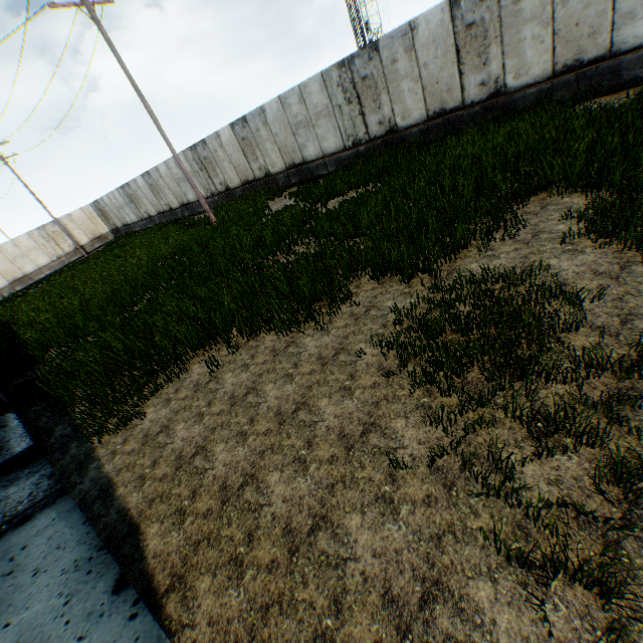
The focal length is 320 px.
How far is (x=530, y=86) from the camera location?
971 cm

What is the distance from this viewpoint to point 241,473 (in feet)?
11.6

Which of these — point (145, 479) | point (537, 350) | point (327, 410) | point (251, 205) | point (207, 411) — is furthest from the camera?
point (251, 205)

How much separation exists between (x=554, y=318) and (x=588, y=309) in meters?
0.34

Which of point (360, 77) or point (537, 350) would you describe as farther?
point (360, 77)

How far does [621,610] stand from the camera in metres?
1.80

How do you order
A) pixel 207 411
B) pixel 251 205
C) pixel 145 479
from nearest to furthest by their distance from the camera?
pixel 145 479 → pixel 207 411 → pixel 251 205

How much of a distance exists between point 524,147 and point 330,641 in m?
9.16

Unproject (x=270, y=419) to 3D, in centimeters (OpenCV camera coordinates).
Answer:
(-64, 123, 404)

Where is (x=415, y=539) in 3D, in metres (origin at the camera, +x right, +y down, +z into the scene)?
(0.71, 1.65, 2.44)

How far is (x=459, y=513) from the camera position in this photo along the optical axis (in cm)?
246

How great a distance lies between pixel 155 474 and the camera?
405 centimetres

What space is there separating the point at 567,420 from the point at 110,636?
414cm

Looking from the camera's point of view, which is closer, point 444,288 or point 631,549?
point 631,549

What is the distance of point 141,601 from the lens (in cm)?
286

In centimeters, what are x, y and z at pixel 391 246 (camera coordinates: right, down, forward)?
(126, -136, 582)

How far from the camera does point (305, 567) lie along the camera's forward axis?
258cm

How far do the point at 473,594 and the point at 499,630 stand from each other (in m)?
0.20

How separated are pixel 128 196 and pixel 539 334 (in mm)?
31065

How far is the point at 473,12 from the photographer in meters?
9.34

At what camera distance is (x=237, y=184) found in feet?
61.9

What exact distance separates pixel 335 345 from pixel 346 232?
164 inches

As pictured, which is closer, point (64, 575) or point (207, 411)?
point (64, 575)
